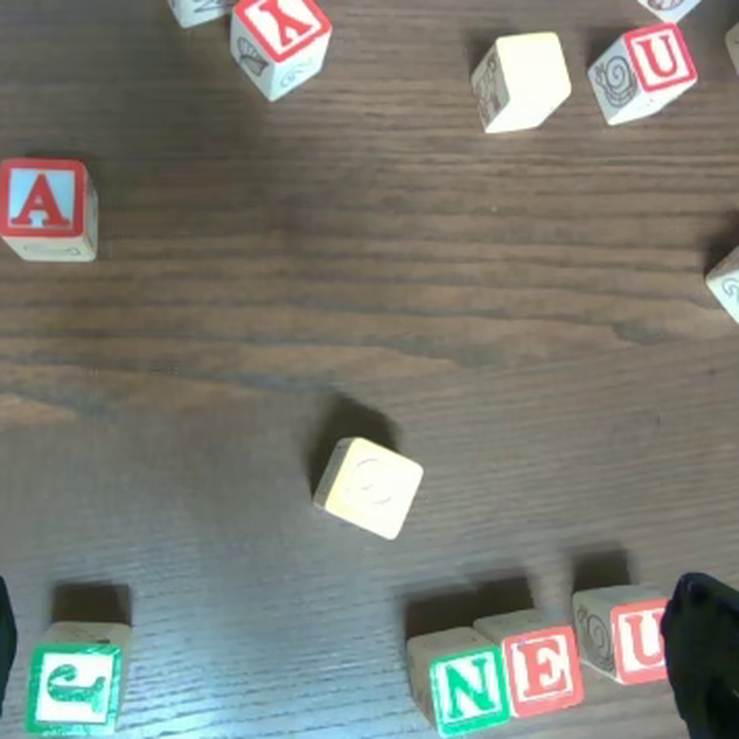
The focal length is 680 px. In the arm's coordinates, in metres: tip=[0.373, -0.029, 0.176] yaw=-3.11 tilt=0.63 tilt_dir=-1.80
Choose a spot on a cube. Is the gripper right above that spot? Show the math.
Cube: at (46, 202)
Where the gripper would land: (242, 524)
Gap right in the image ≈ -0.078 m
Gap up in the image ≈ 0.117 m
Image right, in the arm's axes = (cos(yaw), sin(yaw)) = (cos(-3.11), sin(-3.11)) = (-1.000, -0.032)
Image up, in the arm's axes = (-sin(yaw), cos(yaw)) = (0.032, -1.000)
Move = gap right × image right + gap up × image up = -0.078 × (-1.000, -0.032) + 0.117 × (0.032, -1.000) = (0.082, -0.115) m
New position = tip + move = (0.373, -0.029) + (0.082, -0.115) = (0.455, -0.144) m
Length of the move = √(0.082² + (-0.115)²) = 0.141 m
Lined up (within 0.02 m)? 0.141 ≥ 0.02, so no
